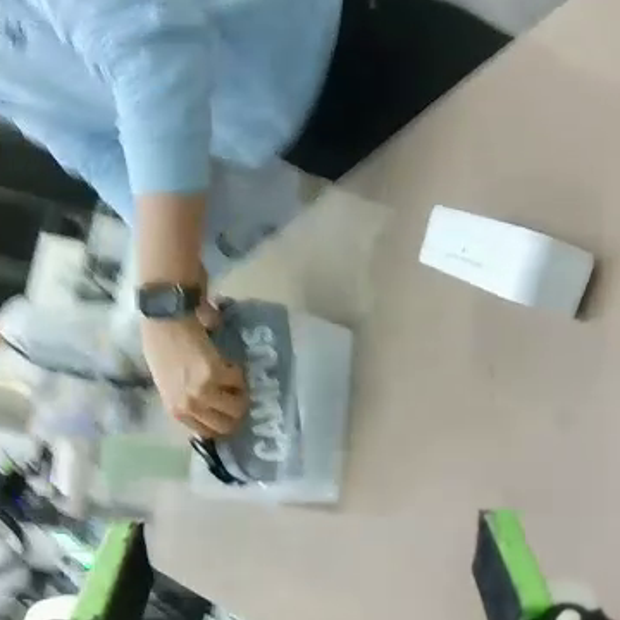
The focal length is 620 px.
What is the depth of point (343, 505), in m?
0.634
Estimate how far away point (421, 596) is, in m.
0.488
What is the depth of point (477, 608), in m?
0.427
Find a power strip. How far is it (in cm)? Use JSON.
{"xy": [507, 259], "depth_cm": 39.3}
